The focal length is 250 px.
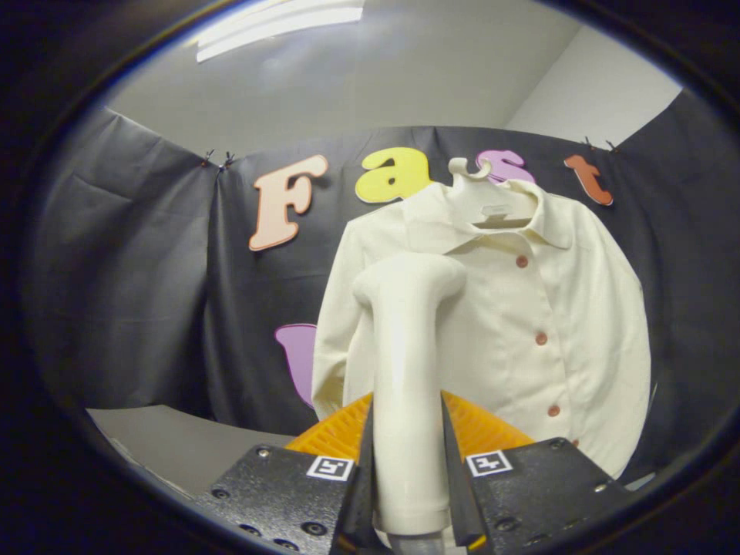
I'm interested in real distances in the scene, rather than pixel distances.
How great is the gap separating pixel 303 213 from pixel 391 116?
6.264 feet

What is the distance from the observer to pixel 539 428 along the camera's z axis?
0.168m

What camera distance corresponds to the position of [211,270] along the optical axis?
648 mm

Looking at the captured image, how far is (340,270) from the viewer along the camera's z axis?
11.10 inches

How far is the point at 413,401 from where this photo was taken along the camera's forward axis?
102mm

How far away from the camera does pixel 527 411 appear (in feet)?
0.593

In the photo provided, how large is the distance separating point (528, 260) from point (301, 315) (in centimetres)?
52.5

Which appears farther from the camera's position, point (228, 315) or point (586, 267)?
point (228, 315)

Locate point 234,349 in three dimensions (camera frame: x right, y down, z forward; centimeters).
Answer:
(-38.5, 21.9, 60.6)

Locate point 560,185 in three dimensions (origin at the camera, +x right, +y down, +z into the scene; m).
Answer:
(0.644, -0.387, 0.639)

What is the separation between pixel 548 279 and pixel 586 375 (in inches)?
5.48

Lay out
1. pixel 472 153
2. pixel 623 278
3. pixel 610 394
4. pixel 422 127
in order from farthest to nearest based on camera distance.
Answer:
pixel 422 127, pixel 472 153, pixel 623 278, pixel 610 394

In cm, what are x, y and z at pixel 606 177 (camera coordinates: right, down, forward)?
(96.1, -51.8, 62.4)

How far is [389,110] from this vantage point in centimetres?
178.4

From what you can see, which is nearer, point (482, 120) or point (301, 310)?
point (301, 310)

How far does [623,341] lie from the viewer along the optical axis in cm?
18.3

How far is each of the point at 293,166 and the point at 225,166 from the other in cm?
37.1

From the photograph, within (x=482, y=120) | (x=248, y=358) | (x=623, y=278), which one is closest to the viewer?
(x=623, y=278)

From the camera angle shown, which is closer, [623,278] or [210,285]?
[623,278]

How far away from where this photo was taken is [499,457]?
52 millimetres

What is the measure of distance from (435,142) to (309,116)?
1.659 meters

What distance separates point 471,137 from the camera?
0.748m

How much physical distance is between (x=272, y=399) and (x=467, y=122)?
280.3 cm
